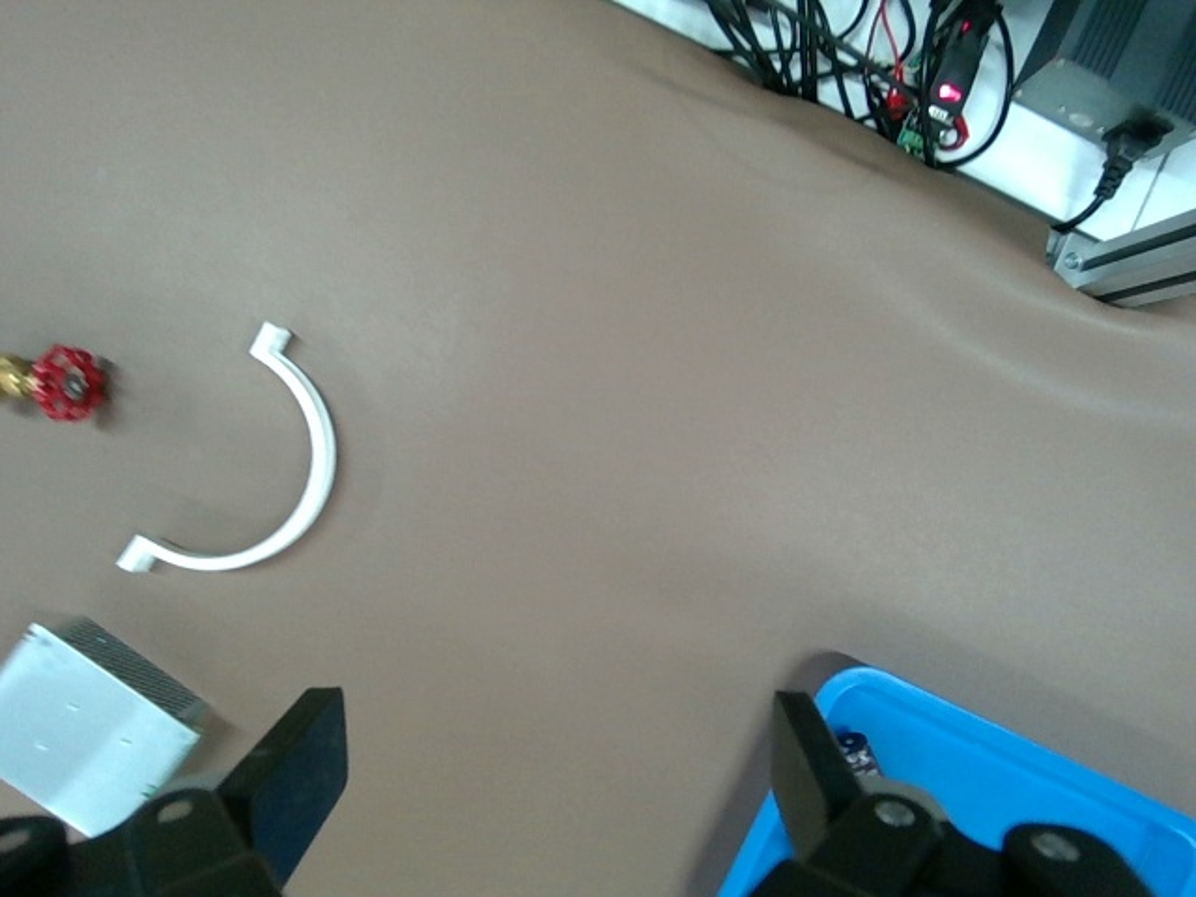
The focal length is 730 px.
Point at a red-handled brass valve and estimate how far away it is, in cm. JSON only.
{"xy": [64, 382], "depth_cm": 47.4}
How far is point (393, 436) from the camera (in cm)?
52.4
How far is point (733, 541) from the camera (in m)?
0.541
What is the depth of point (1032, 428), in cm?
55.1
